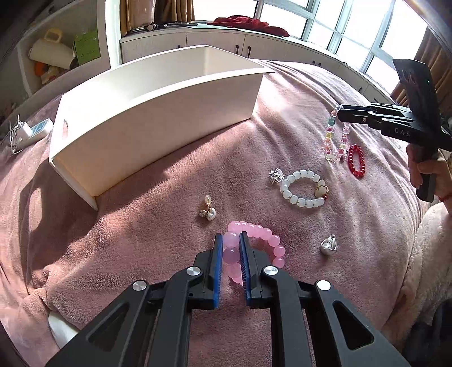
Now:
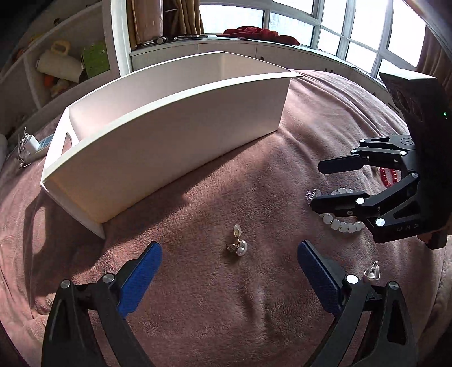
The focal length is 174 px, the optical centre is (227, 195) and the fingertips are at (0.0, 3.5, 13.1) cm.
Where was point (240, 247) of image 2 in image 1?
[210, 213]
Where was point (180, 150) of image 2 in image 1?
[164, 134]
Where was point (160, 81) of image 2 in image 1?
[150, 74]
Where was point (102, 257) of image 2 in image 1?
[96, 225]
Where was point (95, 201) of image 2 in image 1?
[91, 178]
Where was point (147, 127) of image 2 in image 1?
[138, 116]
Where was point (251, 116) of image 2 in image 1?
[227, 106]
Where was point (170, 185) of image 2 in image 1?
[154, 163]
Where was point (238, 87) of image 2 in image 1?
[216, 82]
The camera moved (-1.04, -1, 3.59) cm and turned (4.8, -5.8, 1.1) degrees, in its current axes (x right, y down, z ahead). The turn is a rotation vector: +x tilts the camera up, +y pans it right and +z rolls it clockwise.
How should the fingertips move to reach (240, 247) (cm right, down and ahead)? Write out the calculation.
Same point in image 1: (210, 213)
Lens distortion: too large to triangulate
Depth by eye ≈ 14.1 cm
Right of the camera ≈ 1.1 cm
Down from the camera ≈ 4.4 cm
From the fingertips = (right, down, depth) - fingertips = (1.1, 4.4, 14.1) - (0.0, 3.5, 13.1) = (1.1, 0.9, 1.0) cm
Would closing now pinch that exact spot? maybe
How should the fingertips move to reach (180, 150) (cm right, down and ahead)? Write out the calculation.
Same point in image 1: (164, 134)
Lens distortion: small
Corrected for the turn = (164, 134) rotated by (-4.8, 5.8, -1.1) degrees = (184, 152)
Shift in x = 184 - 180 = 4 px, too small to triangulate
Depth by eye ≈ 15.9 cm
Right of the camera ≈ -4.5 cm
Down from the camera ≈ -4.2 cm
From the fingertips = (right, down, depth) - fingertips = (-4.5, -4.2, 15.9) - (0.0, 3.5, 13.1) = (-4.5, -7.7, 2.8) cm
Would closing now pinch that exact spot? no
